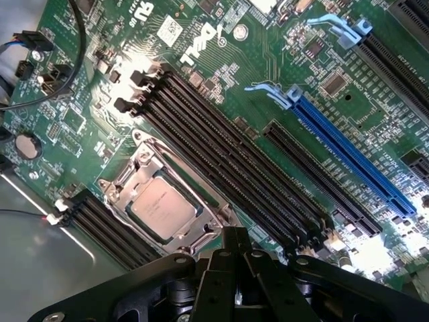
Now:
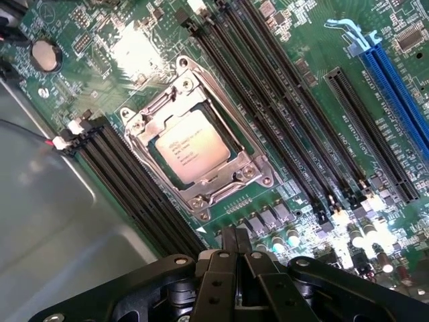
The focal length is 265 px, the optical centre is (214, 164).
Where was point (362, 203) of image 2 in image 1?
[325, 243]
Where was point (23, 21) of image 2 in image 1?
[5, 120]
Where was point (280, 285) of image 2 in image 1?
on the gripper
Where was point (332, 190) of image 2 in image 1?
[297, 230]
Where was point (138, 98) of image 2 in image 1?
[109, 169]
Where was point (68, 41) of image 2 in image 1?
[43, 131]
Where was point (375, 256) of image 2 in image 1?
hidden
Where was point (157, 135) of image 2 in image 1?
[131, 201]
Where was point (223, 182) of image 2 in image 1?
[197, 234]
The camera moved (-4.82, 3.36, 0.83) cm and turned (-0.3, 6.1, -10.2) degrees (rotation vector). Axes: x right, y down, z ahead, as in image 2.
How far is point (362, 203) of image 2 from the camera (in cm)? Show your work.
Match in image 1: (325, 243)
Lens distortion: small
With the camera's turn undone = (325, 243) rotated by (0.3, -6.1, 10.2) degrees = (278, 254)
Disparity in x = 278 - 362 = -84 px
Pixels from centre = 278 - 214 = 64 px
Depth = (focal length * move right - pixels from centre * move ahead) / disparity = (265 * (-4.82) - 64 * 0.83) / (-84) = (-1277.3 - 53.12) / (-84) = -1330.42 / (-84) = 15.8 cm
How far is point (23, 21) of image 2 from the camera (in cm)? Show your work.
Match in image 1: (5, 120)
Lens distortion: small
With the camera's turn undone = (5, 120) rotated by (0.3, -6.1, 10.2) degrees = (-32, 72)
Disparity in x = -32 - 23 = -55 px
Pixels from centre = -32 - 214 = -246 px
Depth = (focal length * move right - pixels from centre * move ahead) / disparity = (265 * (-4.82) - (-246) * 0.83) / (-55) = (-1277.3 - (-204.18)) / (-55) = -1073.12 / (-55) = 19.5 cm
